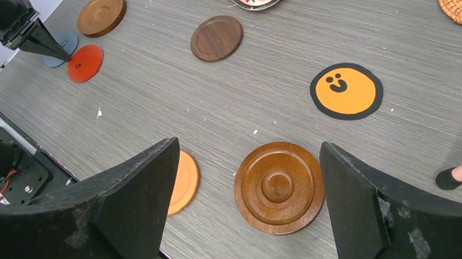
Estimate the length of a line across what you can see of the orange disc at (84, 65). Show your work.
Actual span ≈ 7.8 cm
Opposite edges: (74, 81), (97, 46)
Span in the image = √((97 − 74)² + (81 − 46)²) = 42 px
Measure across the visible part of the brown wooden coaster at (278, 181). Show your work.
Actual span ≈ 10.8 cm
Opposite edges: (270, 143), (286, 233)
Span in the image = √((286 − 270)² + (233 − 143)²) = 91 px
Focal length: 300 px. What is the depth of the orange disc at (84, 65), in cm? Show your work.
Depth = focal length × actual span ÷ span in the image = 300 × 7.8 ÷ 42 = 55.7 cm
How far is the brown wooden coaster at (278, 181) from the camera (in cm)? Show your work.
Depth = focal length × actual span ÷ span in the image = 300 × 10.8 ÷ 91 = 35.6 cm
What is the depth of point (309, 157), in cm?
36.0
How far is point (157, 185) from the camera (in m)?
0.119
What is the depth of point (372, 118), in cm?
36.7
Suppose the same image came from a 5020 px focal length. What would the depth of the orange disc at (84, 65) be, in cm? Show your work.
Depth = focal length × actual span ÷ span in the image = 5020 × 7.8 ÷ 42 = 932.3 cm
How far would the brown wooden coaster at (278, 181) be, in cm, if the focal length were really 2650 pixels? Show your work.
Depth = focal length × actual span ÷ span in the image = 2650 × 10.8 ÷ 91 = 314.5 cm
